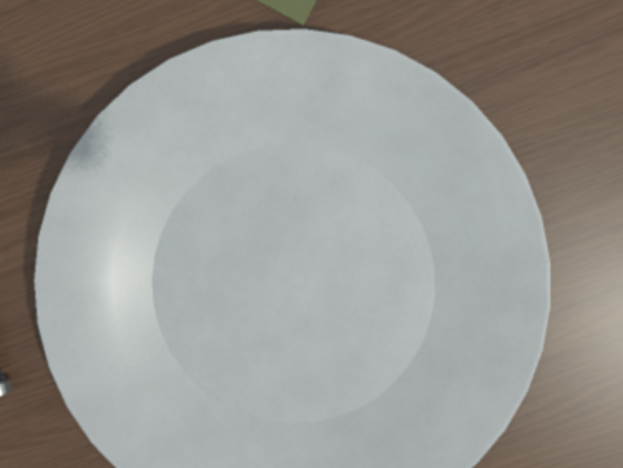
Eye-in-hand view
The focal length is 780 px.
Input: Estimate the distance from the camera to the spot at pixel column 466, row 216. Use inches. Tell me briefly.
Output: 16.1 inches.
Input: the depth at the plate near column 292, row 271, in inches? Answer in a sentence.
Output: The depth is 16.6 inches.
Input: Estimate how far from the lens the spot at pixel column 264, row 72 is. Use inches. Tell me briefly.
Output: Close to 15.6 inches.
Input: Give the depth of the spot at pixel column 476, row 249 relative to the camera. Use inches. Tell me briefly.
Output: Estimated at 16.2 inches.
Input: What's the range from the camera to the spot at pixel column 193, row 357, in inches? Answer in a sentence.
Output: The depth is 16.9 inches.
